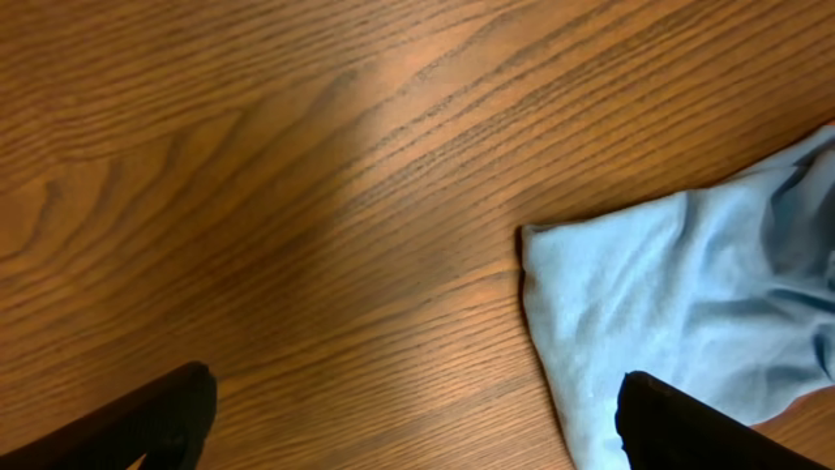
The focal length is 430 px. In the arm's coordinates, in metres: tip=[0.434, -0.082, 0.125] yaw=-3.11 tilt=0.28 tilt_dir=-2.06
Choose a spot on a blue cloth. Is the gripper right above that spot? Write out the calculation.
Blue cloth: pixel (680, 287)
Where the gripper would land: (381, 247)
Gap right in the picture ~ 0.173 m
Gap up in the picture ~ -0.027 m
Picture right, in the arm's axes = (cos(yaw), sin(yaw)) = (cos(-3.11), sin(-3.11)) = (-1.000, -0.032)
Picture up, in the arm's axes = (-sin(yaw), cos(yaw)) = (0.032, -1.000)
Move = gap right * picture right + gap up * picture up = 0.173 * (-1.000, -0.032) + (-0.027) * (0.032, -1.000) = (-0.174, 0.021) m
New position = tip + move = (0.434, -0.082) + (-0.174, 0.021) = (0.260, -0.061) m
Distance to move = sqrt((-0.174)**2 + 0.021**2) = 0.175 m
Lined up (within 0.02 m)? 0.175 >= 0.02, so no
